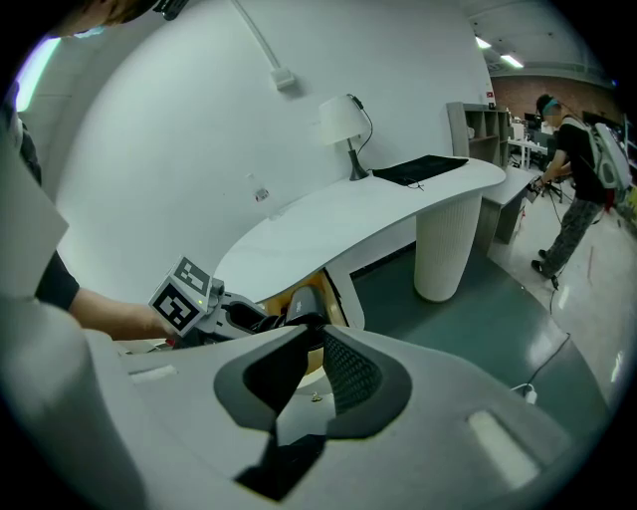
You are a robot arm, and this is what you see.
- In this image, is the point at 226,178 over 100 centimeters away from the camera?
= No.
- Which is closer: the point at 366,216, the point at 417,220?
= point at 366,216
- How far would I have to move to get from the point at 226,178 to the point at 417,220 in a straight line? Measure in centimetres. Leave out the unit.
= 95.1
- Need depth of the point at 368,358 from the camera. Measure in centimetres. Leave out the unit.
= 6.2
